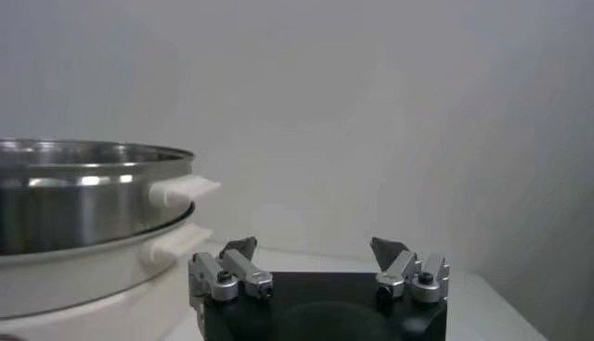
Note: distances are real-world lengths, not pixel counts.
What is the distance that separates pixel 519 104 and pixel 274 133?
0.478 metres

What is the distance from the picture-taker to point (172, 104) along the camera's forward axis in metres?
0.664

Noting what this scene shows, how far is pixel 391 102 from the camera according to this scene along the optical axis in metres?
0.601

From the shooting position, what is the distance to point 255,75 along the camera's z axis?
24.91 inches

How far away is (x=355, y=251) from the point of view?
0.648m

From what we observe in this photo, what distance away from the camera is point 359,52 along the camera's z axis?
1.960 feet

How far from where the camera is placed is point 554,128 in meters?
0.571

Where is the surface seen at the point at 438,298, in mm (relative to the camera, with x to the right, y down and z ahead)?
(67, 62, 147)

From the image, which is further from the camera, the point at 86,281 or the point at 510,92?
the point at 510,92

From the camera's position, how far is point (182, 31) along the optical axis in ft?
2.114

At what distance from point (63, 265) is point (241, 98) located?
0.452m

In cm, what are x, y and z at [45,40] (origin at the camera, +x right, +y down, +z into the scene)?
(-58.2, -30.0, 68.7)

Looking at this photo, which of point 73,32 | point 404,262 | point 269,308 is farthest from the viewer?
point 73,32

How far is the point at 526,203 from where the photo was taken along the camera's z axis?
59.5 cm

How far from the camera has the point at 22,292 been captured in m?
0.258

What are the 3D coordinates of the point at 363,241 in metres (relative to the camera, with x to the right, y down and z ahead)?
(0.133, 0.147, 0.643)

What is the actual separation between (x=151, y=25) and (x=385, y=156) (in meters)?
0.572

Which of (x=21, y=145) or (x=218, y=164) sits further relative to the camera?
(x=218, y=164)

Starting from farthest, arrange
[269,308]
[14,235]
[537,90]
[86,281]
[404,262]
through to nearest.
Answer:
[537,90], [86,281], [14,235], [404,262], [269,308]

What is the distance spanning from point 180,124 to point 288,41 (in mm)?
293

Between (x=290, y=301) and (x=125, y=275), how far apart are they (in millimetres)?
245

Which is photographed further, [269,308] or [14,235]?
[14,235]

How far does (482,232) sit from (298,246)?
0.379 m
